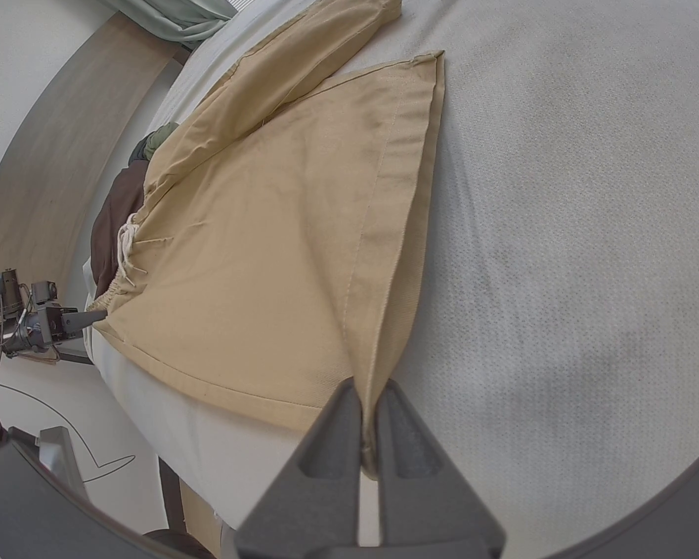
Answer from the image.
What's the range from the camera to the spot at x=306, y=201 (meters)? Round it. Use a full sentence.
The estimated depth of the spot at x=306, y=201 from the camera is 0.16 m.

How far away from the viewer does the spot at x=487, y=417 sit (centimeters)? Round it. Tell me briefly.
The spot at x=487, y=417 is at a depth of 9 cm.

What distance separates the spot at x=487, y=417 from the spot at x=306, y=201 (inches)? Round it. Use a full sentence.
A straight line from the spot at x=487, y=417 to the spot at x=306, y=201 would be 6 in long.

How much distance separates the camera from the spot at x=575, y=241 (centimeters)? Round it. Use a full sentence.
From the lens, the spot at x=575, y=241 is about 8 cm away.

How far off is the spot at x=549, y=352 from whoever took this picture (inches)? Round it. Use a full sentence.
From where the picture was taken, the spot at x=549, y=352 is about 3 in away.

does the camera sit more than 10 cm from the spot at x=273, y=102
Yes

